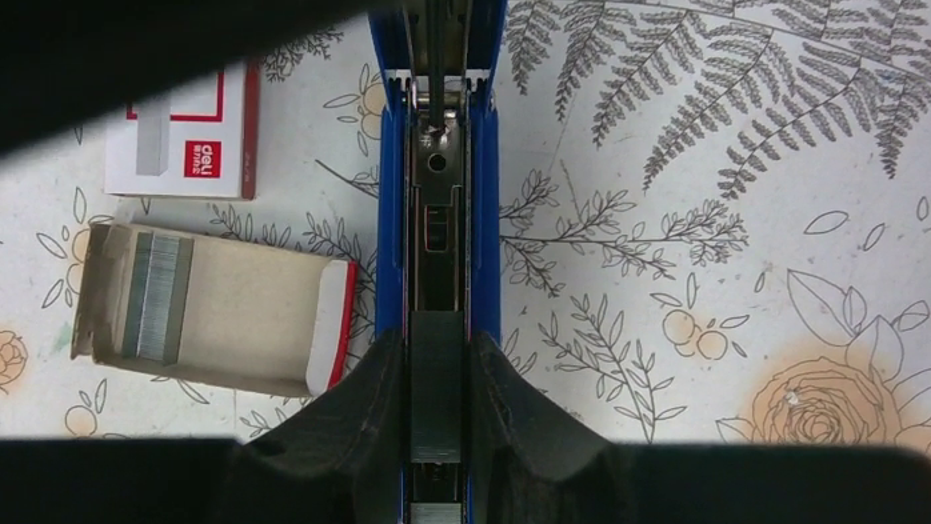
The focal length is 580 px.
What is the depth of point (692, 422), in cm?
15.9
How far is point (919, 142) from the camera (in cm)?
15.7
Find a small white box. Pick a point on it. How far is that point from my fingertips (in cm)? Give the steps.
Where the fingertips would meet: pixel (437, 344), depth ≈ 14.9 cm
Small white box: pixel (182, 136), depth ≈ 15.5 cm
Forward = object depth - fingertip depth = 15.5 - 14.9 = 0.6 cm
Right of the fingertips ≈ -6.9 cm
Down from the fingertips ≈ -5.5 cm
Total distance = √(forward² + right² + down²) = √(0.6² + (-6.9)² + (-5.5)²) = 8.8 cm
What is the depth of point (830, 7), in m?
0.158
